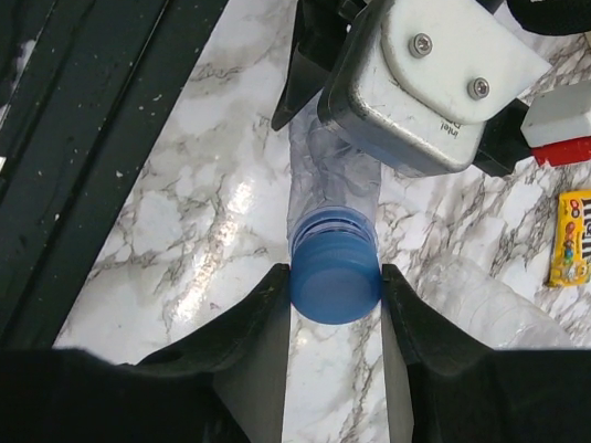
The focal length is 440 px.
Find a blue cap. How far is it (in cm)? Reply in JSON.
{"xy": [336, 276], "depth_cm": 13.5}
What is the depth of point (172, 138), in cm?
35.9
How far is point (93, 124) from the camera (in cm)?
34.0
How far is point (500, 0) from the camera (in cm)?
17.5
